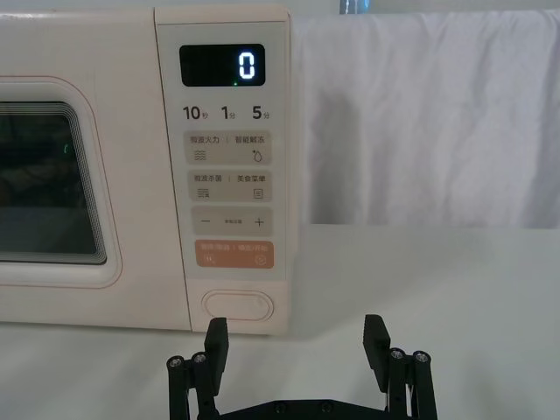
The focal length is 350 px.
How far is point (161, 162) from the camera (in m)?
0.236
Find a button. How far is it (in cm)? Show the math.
Location: (239, 305)
Opposite edges: (202, 304), (273, 306)
Size in the image = √((273 - 202)² + (306 - 304)²) = 71 px
Physical size ≈ 5.7 cm
Distance from the camera = focal length · physical size / size in the image = 350 · 5.7 / 71 = 28.1 cm
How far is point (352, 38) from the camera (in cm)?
51.8
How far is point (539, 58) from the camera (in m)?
0.506
